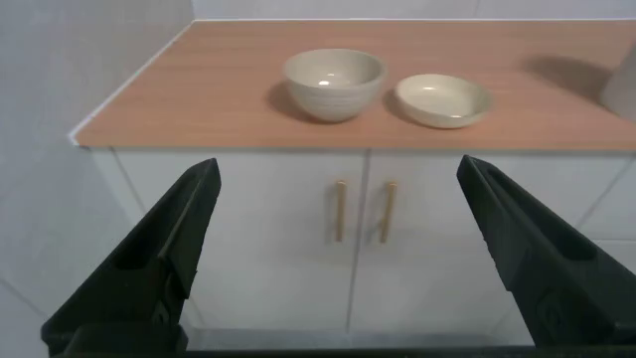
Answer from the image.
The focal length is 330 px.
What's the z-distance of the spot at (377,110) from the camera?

0.474 m.

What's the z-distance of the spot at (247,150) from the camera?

0.431 m.

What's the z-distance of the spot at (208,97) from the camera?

0.512 m.

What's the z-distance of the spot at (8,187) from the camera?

0.319 m.

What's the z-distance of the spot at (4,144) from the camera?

0.313 m.

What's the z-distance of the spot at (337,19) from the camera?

0.806 m.

